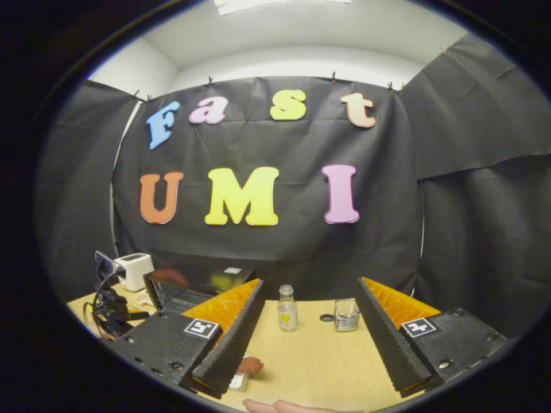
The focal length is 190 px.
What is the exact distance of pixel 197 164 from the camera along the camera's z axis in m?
0.881

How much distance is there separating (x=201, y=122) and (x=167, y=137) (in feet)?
0.770

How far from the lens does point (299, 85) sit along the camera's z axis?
2.893ft

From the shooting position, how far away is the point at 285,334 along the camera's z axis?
0.435 meters

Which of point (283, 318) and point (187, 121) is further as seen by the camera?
point (187, 121)

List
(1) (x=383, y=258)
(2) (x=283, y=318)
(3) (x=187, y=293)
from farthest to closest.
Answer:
(1) (x=383, y=258) > (3) (x=187, y=293) > (2) (x=283, y=318)

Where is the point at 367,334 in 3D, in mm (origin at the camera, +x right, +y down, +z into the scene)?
(254, 442, 371)

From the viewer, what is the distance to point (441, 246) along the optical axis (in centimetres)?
51.5

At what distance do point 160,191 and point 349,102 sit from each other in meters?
1.186

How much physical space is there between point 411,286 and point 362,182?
65.8 cm

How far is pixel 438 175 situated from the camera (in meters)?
0.542

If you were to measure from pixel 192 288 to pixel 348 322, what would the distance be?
46.4 cm

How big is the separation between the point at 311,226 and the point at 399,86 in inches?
49.84

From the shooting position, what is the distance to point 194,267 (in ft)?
1.894

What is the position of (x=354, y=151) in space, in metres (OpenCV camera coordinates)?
(0.373, -0.309, 0.791)

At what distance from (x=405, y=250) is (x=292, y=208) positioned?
1.937 feet

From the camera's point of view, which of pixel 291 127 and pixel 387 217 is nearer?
pixel 387 217

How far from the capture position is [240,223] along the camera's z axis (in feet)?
2.709

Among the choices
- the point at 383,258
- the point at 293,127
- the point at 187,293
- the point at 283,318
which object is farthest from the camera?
the point at 293,127

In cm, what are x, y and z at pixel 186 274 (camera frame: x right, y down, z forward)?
(-30.1, 24.3, 51.1)

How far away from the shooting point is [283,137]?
855 millimetres

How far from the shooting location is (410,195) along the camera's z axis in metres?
0.700

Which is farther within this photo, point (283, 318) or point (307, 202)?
point (307, 202)
